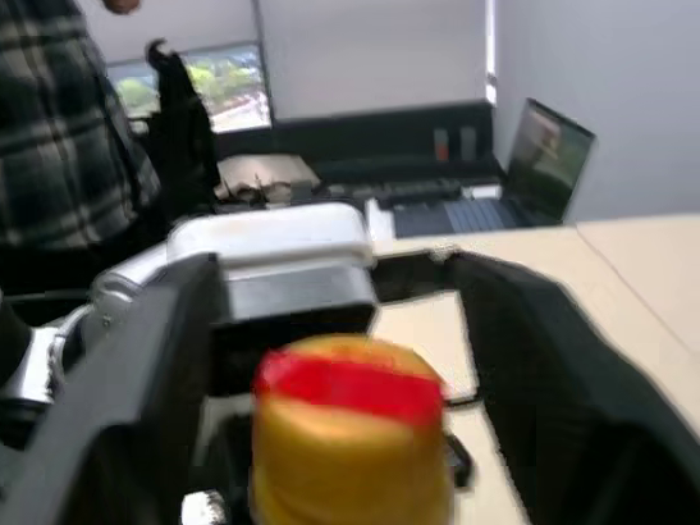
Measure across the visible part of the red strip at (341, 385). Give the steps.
True size ≈ 2.8 cm
Edge pixels: (258, 370), (442, 404)
Size in the image = sqrt((442 - 258)^2 + (404 - 370)^2) = 187 px
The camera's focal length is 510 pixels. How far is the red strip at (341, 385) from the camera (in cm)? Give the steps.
Distance from the camera = focal length * true size / size in the image = 510 * 2.8 / 187 = 7.6 cm
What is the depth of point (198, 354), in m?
0.089
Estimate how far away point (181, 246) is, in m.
0.116
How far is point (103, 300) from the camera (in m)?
0.230
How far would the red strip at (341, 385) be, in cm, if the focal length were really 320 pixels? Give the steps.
Distance from the camera = focal length * true size / size in the image = 320 * 2.8 / 187 = 4.8 cm
